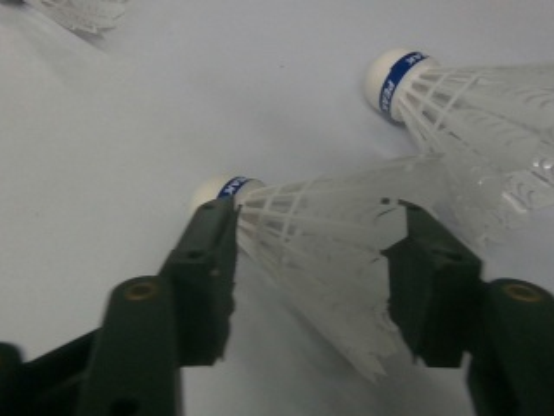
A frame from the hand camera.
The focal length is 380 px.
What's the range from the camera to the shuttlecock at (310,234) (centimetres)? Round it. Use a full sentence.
From the viewpoint of this photo, the shuttlecock at (310,234) is 9 cm away.
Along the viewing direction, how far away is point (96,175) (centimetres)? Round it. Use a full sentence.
By my estimate, point (96,175) is 16 cm from the camera.
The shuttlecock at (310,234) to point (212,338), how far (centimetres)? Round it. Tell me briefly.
Straight-line distance, the shuttlecock at (310,234) to point (212,338): 3 cm.
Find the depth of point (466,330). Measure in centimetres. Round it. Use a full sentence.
The depth of point (466,330) is 7 cm.
